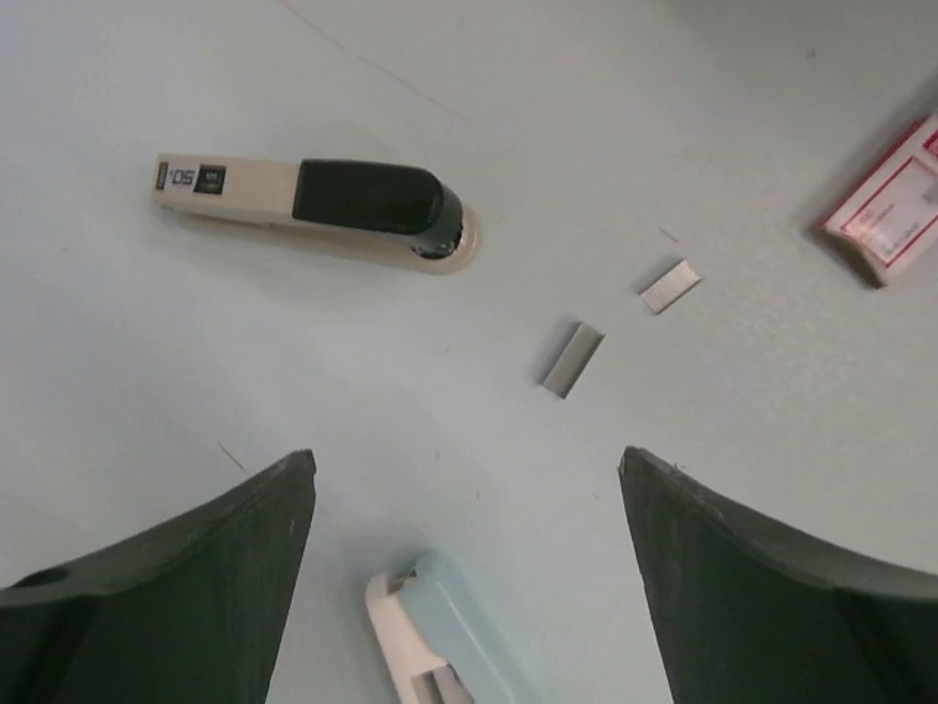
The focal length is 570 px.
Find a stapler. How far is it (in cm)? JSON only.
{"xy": [383, 213], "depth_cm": 21.4}
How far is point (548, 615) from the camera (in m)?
0.28
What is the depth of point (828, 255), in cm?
25.8
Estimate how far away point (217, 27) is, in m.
0.28
